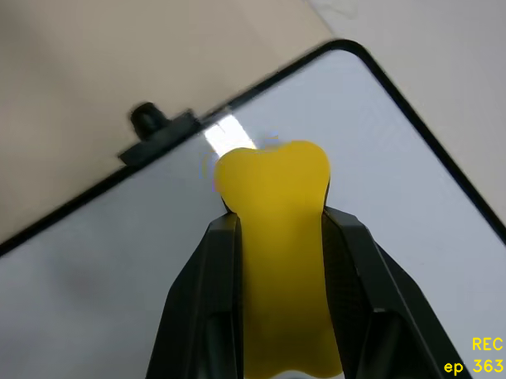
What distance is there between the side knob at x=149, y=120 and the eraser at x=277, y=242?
roughly 6.5 centimeters
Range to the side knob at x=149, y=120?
roughly 11.9 centimeters
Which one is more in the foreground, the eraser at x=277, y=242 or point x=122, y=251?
the eraser at x=277, y=242
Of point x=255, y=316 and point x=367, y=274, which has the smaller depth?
point x=367, y=274
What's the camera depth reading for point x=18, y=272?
roughly 11.4 centimeters
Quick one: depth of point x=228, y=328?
roughly 6.3 centimeters
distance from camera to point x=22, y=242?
roughly 11.5 centimeters
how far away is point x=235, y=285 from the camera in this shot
roughly 6.7 centimeters
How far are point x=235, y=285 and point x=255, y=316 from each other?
roughly 2.8 centimeters
